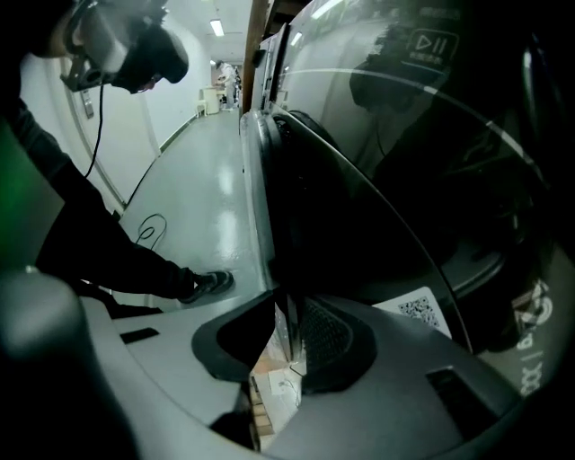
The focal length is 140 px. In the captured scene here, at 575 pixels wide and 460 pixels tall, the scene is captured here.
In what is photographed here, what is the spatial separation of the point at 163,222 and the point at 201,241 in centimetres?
41.0

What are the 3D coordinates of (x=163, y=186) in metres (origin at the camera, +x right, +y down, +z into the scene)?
(-1.202, -0.392, 1.018)

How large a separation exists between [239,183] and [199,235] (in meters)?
0.584

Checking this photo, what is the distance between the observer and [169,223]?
2.731 feet

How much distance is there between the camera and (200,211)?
0.935m

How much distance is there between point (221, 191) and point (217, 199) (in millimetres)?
87

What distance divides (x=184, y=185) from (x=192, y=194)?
7.29 inches

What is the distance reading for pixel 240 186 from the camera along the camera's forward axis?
44.68 inches

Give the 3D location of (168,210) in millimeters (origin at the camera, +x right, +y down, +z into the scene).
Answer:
(-969, -131, 890)

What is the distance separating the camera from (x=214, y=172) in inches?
47.50

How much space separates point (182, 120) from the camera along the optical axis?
5.978ft

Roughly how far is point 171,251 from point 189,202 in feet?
1.437

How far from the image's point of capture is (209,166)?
4.137 feet

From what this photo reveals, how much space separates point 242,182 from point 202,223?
50.8 centimetres

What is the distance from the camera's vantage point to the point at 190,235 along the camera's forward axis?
2.657ft

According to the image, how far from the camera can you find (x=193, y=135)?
5.602 feet

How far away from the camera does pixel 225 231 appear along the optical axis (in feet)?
2.861

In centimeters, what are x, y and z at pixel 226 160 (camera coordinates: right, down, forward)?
(-67.9, -73.8, 134.8)
